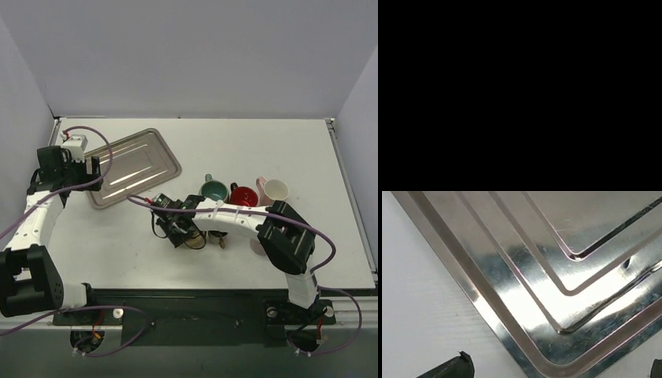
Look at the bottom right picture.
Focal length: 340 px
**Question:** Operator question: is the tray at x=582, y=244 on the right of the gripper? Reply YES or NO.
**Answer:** YES

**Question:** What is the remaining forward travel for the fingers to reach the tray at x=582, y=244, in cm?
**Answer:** That'd be 15.1 cm.

